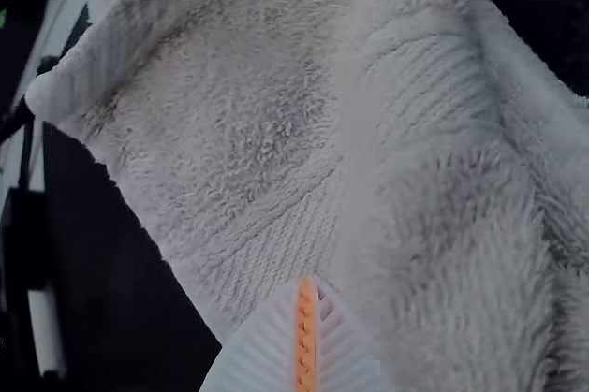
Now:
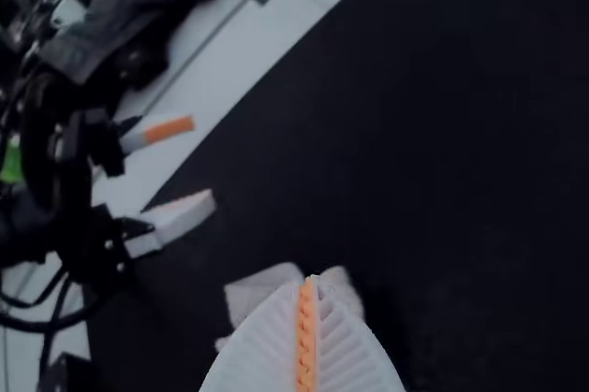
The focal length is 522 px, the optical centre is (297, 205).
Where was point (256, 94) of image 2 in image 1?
out of view
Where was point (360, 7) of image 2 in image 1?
out of view
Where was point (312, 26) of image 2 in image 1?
out of view
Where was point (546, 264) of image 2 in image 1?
out of view
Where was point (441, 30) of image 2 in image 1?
out of view
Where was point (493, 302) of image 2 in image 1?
out of view
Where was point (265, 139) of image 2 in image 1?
out of view
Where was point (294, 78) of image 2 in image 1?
out of view
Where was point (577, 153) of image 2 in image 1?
out of view
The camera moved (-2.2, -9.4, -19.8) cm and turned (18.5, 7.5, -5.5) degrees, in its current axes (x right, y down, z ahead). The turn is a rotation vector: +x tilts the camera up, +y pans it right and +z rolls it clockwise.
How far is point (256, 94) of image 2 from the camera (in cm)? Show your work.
Match in image 1: out of view, so can't triangulate
Depth by eye ≈ 52.4 cm
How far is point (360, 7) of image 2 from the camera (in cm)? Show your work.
Match in image 1: out of view, so can't triangulate
Depth by eye ≈ 47.0 cm
